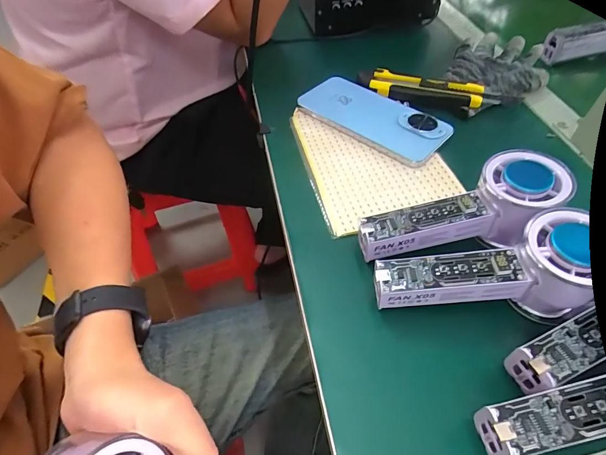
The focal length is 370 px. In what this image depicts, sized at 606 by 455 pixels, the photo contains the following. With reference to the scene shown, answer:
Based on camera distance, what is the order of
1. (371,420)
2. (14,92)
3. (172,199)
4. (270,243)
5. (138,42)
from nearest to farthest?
(371,420) < (14,92) < (138,42) < (172,199) < (270,243)

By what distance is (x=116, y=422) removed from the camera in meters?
0.19

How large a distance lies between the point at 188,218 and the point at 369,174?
1.11m

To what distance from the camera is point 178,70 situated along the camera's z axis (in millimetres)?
547

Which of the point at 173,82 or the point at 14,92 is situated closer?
the point at 14,92

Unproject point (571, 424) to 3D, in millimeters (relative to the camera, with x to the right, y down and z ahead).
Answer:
(135, 99, 185)

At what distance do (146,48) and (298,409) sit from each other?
22.65 inches

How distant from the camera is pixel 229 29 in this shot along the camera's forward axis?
0.48 m

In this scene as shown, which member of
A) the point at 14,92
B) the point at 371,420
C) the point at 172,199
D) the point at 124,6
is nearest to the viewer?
the point at 371,420

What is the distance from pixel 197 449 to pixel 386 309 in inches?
5.68

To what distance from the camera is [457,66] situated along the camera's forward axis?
1.449 ft

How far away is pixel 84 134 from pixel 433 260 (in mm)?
301

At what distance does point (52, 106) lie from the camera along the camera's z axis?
288 mm

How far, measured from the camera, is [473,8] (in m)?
0.88

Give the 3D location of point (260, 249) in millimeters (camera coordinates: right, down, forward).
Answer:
(-116, 59, 996)

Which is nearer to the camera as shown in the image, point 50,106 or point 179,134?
point 50,106

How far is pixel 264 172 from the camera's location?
26.58 inches

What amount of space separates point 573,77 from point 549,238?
43.1 cm

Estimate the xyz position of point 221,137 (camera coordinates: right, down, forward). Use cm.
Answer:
(-13.8, -15.2, 62.0)

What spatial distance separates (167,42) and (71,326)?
0.42 meters

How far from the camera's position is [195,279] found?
0.95 meters

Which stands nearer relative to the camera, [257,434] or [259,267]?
[257,434]

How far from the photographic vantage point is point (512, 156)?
0.890ft
